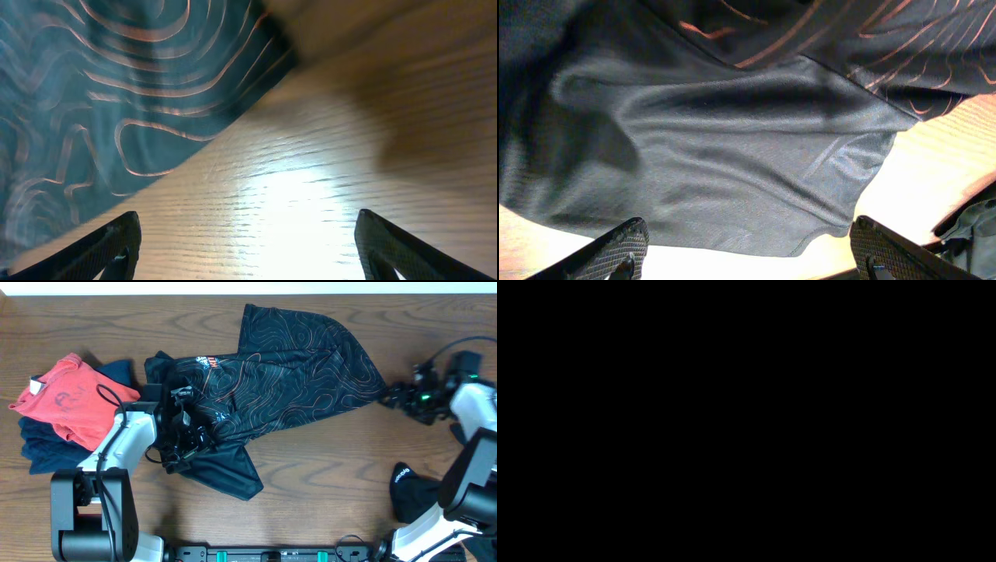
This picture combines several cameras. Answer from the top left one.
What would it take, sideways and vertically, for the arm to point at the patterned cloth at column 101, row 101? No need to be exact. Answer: Just 10 cm to the left and 2 cm up.
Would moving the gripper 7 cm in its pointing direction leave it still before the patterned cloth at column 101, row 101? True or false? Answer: True.
